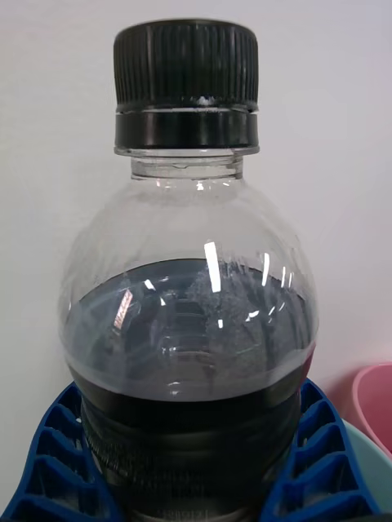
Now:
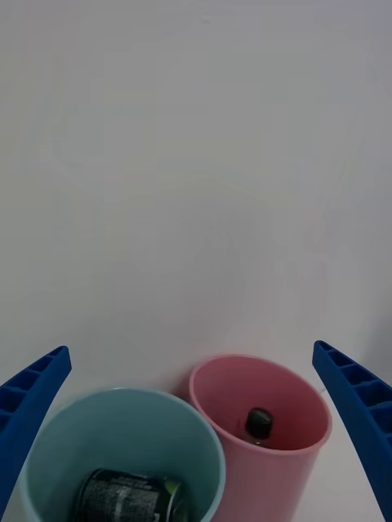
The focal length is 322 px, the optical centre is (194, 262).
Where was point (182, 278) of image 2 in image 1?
[352, 272]
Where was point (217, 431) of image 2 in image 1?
out of view
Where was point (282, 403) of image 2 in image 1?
out of view
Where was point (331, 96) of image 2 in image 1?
out of view
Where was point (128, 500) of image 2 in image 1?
out of view
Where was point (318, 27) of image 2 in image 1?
out of view
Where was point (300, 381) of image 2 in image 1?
out of view
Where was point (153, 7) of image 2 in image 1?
out of view
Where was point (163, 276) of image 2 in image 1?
[331, 269]
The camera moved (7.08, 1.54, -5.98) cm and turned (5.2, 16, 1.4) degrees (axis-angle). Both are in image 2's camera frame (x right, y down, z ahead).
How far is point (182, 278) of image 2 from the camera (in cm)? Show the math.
Match in image 1: (352, 272)
Lens distortion: small
With the camera's turn undone = (352, 272) rotated by (-5.2, -16, -1.4) degrees = (253, 297)
Disparity in x = 253 - 182 = 71 px
Pixels from centre = 253 - 194 = 59 px
Depth = (focal length * move right - pixels from centre * move ahead) / disparity = (322 * 7.08 - 59 * (-5.98)) / 71 = (2279.76 - (-352.82)) / 71 = 2632.58 / 71 = 37.1 cm
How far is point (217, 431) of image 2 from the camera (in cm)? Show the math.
Match in image 1: out of view, so can't triangulate
Depth by eye ≈ 30.9 cm
